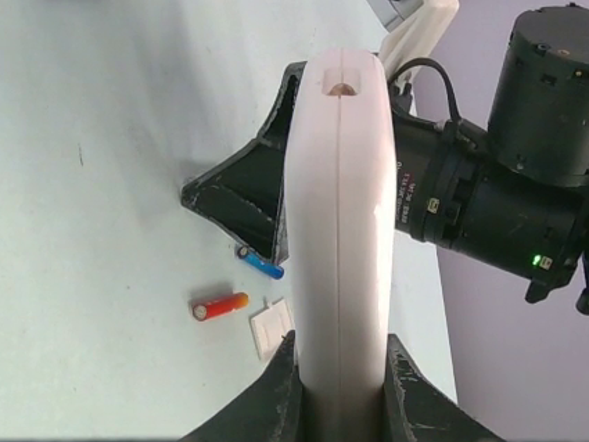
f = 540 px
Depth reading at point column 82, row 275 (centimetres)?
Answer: I'd estimate 26.0 centimetres.
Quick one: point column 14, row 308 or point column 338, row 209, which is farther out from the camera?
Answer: That's point column 14, row 308.
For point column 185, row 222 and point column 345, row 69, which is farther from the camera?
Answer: I think point column 185, row 222.
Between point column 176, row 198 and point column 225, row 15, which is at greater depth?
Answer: Point column 225, row 15, I'd say.
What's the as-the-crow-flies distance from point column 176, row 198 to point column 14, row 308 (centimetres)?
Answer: They're about 11.8 centimetres apart.
